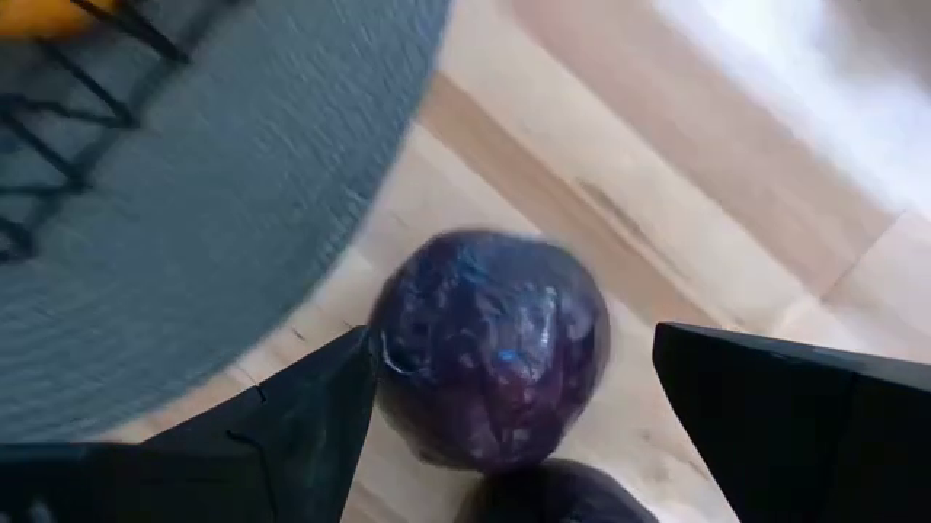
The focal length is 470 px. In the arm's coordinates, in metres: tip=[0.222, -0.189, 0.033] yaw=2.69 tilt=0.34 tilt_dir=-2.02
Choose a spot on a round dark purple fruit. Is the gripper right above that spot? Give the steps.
Round dark purple fruit: pixel (488, 345)
Going straight down, the gripper lands at: (517, 342)
Offset right in the image ≈ -0.007 m
Offset up in the image ≈ 0.000 m
Image right, in the arm's axes = (cos(yaw), sin(yaw)) = (cos(2.69), sin(2.69)) = (-0.900, 0.436)
Image up, in the arm's axes = (-sin(yaw), cos(yaw)) = (-0.436, -0.900)
Move = offset right × image right + offset up × image up = -0.007 × (-0.900, 0.436) + 0.000 × (-0.436, -0.900) = (0.006, -0.003) m
New position = tip + move = (0.222, -0.189) + (0.006, -0.003) = (0.228, -0.192) m
Length of the move = √(0.006² + (-0.003)²) = 0.007 m
Lined up (within 0.02 m)? 0.007 < 0.02, so yes
